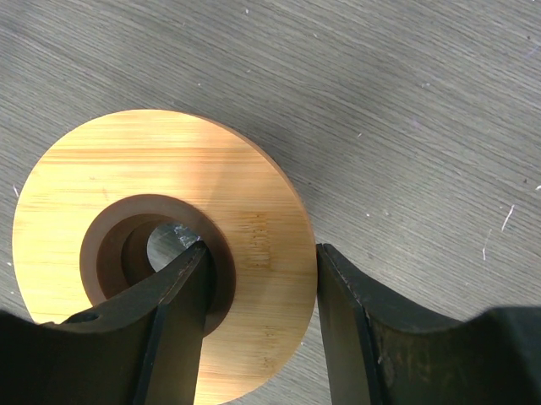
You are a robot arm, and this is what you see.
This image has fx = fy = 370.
Looking through the camera, the surface at [33, 207] is about 13.8 cm away.
From the viewpoint of this photo, the surface at [183, 327] is 9.9 cm away.
Of the surface at [68, 227] and the surface at [175, 311], the one nearer the lens is the surface at [175, 311].
